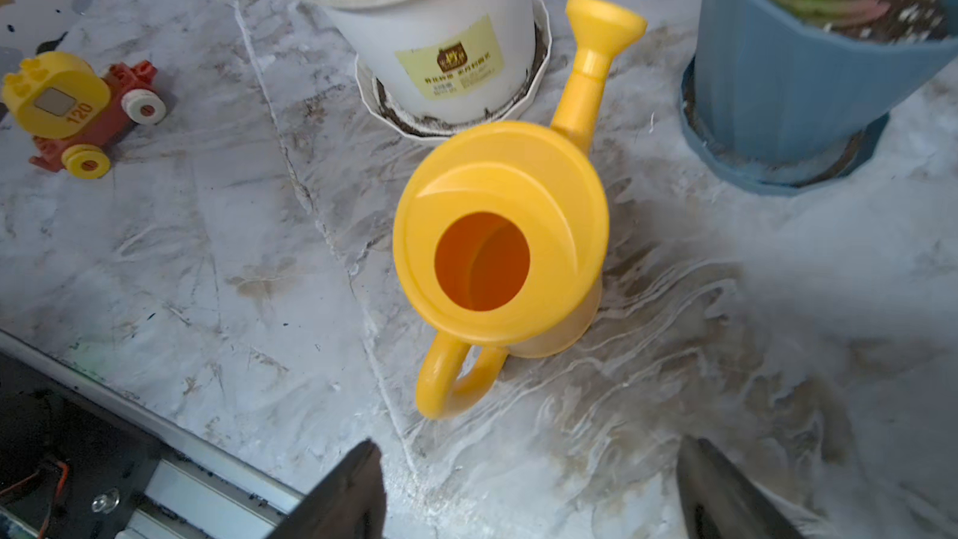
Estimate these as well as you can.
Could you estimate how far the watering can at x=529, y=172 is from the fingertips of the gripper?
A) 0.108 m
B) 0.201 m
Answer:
A) 0.108 m
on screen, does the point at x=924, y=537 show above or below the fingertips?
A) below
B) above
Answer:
A) below
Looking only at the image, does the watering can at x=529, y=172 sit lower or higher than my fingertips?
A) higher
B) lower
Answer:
A) higher
